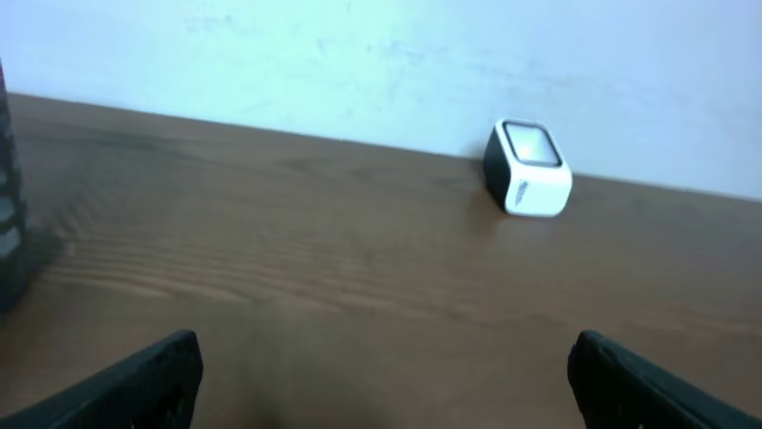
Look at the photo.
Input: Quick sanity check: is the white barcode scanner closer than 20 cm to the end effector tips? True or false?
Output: False.
